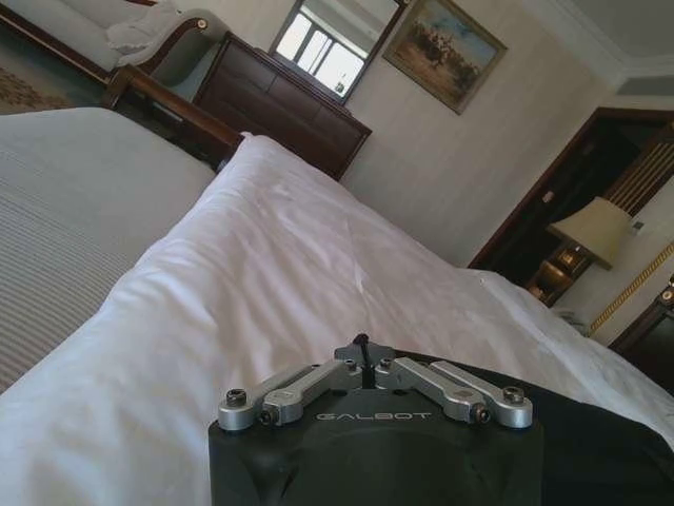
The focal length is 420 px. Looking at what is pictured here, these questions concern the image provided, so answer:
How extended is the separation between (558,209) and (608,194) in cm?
73.4

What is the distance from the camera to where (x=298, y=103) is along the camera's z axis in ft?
9.451

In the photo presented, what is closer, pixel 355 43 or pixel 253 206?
pixel 253 206

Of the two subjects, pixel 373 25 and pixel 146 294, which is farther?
pixel 373 25

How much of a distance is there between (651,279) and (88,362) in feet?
8.983

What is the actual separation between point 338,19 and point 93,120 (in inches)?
96.83

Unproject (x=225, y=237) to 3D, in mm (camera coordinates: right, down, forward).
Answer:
(-165, -29, 605)

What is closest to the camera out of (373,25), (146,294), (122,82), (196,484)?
(196,484)

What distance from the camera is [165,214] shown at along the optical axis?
963 millimetres

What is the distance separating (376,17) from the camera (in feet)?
10.179

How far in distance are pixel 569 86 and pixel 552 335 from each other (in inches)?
113.78

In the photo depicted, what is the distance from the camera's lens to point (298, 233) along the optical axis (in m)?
0.845

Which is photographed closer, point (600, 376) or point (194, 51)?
point (600, 376)

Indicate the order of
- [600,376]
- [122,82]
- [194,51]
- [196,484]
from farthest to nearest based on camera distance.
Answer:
[194,51] → [122,82] → [600,376] → [196,484]

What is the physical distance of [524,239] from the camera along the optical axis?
3.717 m

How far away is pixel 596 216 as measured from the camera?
2.409 meters

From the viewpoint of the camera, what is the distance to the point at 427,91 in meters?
3.352

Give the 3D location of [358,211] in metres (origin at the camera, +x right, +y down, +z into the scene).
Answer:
(0.064, -0.151, 1.357)

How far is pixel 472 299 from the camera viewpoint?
1.242 meters

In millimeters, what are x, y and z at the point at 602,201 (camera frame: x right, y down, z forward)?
(1560, -328, 2434)

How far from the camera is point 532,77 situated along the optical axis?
3.375 metres

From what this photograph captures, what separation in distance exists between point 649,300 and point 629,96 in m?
1.883

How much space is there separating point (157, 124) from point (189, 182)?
6.677 ft
